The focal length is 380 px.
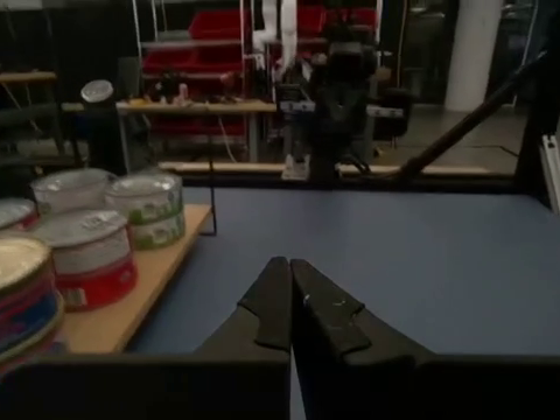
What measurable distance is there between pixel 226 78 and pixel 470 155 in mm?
2548

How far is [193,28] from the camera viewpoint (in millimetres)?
3693

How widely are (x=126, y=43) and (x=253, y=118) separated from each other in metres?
1.78

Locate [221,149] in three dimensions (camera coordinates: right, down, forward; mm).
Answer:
(-587, -594, 3731)

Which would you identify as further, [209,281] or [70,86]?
[70,86]

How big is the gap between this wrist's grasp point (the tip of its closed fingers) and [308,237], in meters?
0.43

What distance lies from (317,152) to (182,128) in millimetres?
3320

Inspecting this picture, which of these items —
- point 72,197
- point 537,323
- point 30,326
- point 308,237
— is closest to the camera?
point 30,326

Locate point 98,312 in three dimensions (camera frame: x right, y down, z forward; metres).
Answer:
(-0.152, 0.086, 0.307)

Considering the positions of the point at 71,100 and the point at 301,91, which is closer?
the point at 301,91

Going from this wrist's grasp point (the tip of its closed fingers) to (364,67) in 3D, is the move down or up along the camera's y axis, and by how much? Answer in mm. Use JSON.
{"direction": "up", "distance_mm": 214}

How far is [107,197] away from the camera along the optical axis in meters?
0.40

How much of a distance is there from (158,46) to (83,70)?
838 mm

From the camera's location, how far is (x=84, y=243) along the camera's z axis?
0.29 m

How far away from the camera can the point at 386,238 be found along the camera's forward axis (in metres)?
0.53

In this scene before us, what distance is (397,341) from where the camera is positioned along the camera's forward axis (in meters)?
0.06

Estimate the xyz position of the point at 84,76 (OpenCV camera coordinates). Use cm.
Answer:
(-201.7, -137.9, 379.1)

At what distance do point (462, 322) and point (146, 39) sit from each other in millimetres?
4273

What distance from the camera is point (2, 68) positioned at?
3518mm

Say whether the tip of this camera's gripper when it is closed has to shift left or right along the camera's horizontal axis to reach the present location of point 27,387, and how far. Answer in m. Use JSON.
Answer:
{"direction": "left", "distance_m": 0.028}

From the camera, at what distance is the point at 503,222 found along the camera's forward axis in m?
0.58

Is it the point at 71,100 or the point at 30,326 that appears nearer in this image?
the point at 30,326

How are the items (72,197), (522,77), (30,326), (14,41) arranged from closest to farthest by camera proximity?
1. (30,326)
2. (72,197)
3. (522,77)
4. (14,41)

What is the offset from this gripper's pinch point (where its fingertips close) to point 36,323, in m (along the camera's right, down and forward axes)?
(-0.152, 0.049, 0.109)

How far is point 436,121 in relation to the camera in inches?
193.59

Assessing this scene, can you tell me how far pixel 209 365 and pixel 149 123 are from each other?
411.3 centimetres

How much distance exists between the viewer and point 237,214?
617 mm
